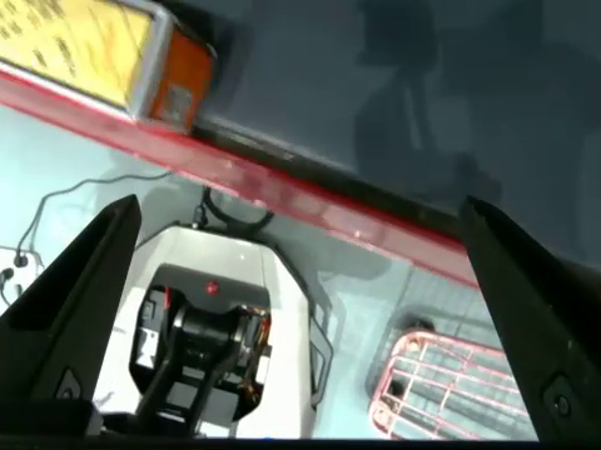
Input: At what distance from the camera does point (426, 384) appear?
A. 1.087 m
B. 0.653 m
Output: A.
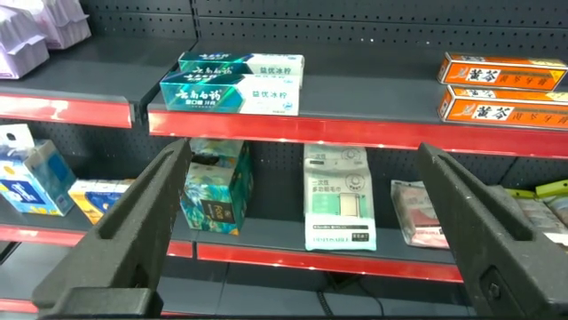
Input: At what distance from the camera does point (549, 164) appear?
A. 0.080 m
B. 0.380 m
C. 0.174 m
D. 0.829 m
Output: D.
